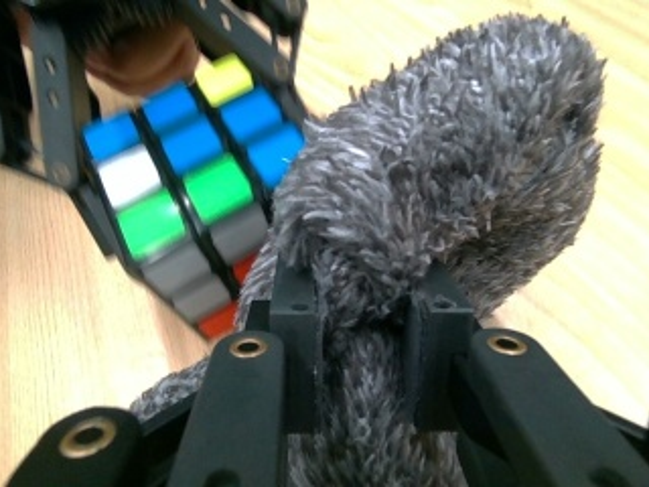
**Question:** Give the depth of the cube near x=191, y=179 relative to the camera. I need it in metres. Answer in JSON.
**Answer:** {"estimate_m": 0.118}

**Question:** depth of pixel x=400, y=439
I need it in metres. Answer in JSON.
**Answer:** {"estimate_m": 0.081}

**Question:** How far away from the viewer does the grey fuzzy cloth near x=453, y=173 sit, in metres? Answer in JSON.
**Answer:** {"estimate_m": 0.083}

**Question:** When you look at this picture and think about how far things are from the camera, which would you say is nearer, pixel x=31, y=341 or pixel x=305, y=201? Answer in JSON.
**Answer:** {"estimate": "pixel x=305, y=201"}

**Question:** Which object lies further away from the lens, pixel x=532, y=94 or pixel x=15, y=94? Answer in JSON.
**Answer:** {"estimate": "pixel x=15, y=94"}

**Question:** Quick one: pixel x=643, y=216 or pixel x=532, y=311, which is farther out from the camera? Answer in JSON.
**Answer:** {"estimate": "pixel x=643, y=216"}

